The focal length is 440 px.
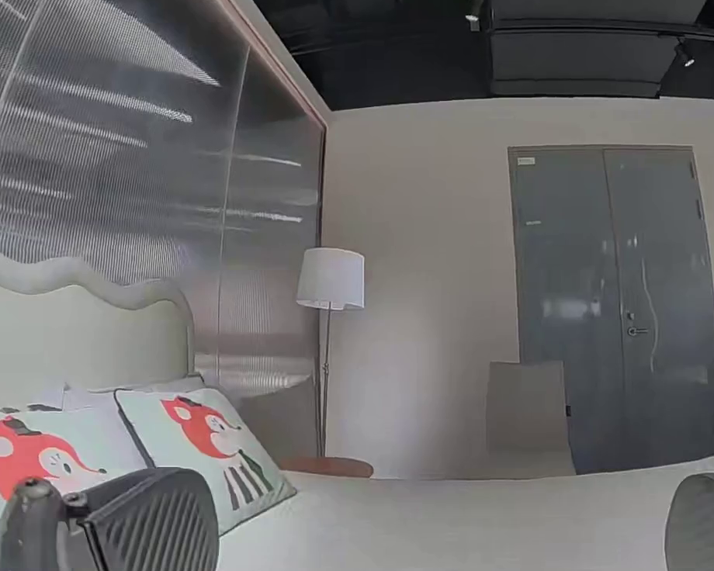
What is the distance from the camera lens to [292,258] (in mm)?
2765

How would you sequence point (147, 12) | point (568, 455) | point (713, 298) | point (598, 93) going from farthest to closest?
point (598, 93) → point (713, 298) → point (568, 455) → point (147, 12)

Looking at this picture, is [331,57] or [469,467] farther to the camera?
[331,57]

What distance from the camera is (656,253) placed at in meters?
2.52

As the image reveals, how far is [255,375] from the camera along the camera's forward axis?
7.229 feet

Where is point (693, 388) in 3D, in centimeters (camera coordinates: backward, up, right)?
(-232.8, -73.7, 222.8)

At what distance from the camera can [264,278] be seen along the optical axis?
2.39 metres

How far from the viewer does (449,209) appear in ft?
9.76

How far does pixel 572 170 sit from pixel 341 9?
2.37 meters

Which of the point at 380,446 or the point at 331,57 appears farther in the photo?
the point at 331,57

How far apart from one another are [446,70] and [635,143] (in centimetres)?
156.0

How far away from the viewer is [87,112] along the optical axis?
1201 millimetres

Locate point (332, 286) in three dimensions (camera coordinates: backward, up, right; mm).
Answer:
(-2297, -6, -128)

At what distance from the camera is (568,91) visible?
2.77 meters

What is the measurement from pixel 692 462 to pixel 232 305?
196.7 centimetres

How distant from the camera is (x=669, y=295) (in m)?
2.46

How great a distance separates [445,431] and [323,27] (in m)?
3.46

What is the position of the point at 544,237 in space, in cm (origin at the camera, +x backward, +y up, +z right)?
(-276.5, 32.7, 125.1)

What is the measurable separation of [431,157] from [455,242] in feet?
2.19

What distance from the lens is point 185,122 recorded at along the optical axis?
5.678 ft

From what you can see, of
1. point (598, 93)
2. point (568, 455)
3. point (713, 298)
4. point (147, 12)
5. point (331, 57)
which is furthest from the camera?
point (331, 57)

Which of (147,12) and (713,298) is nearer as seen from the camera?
(147,12)

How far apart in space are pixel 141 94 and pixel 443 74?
95.96 inches
